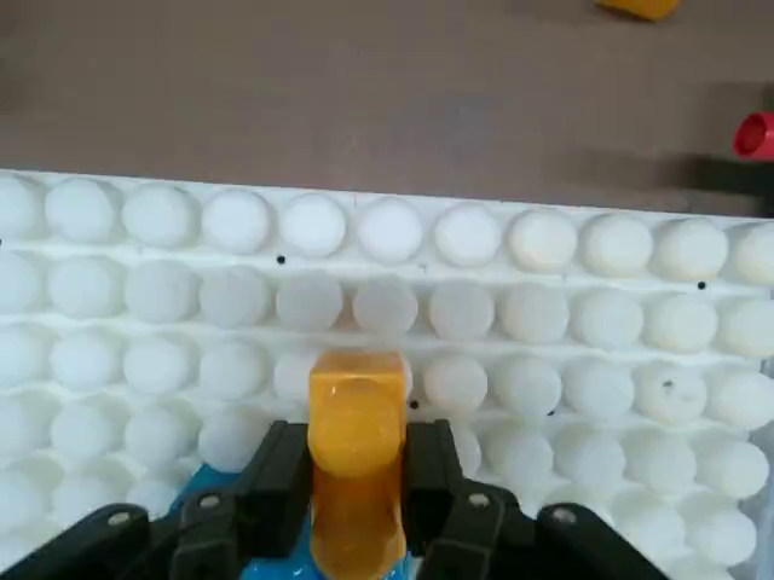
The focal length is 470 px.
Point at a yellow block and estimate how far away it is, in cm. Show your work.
Position in the image: (356, 514)
Endpoints: (316, 465), (399, 465)
Apparent size = 399 - 316 = 83 px
Actual size ≈ 2.2 cm
Distance = focal length * actual size / apparent size = 470 * 2.2 / 83 = 12.5 cm
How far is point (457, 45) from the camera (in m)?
0.22
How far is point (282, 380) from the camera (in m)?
0.20
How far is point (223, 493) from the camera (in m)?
0.10
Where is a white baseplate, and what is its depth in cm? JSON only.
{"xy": [589, 344], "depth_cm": 19.9}
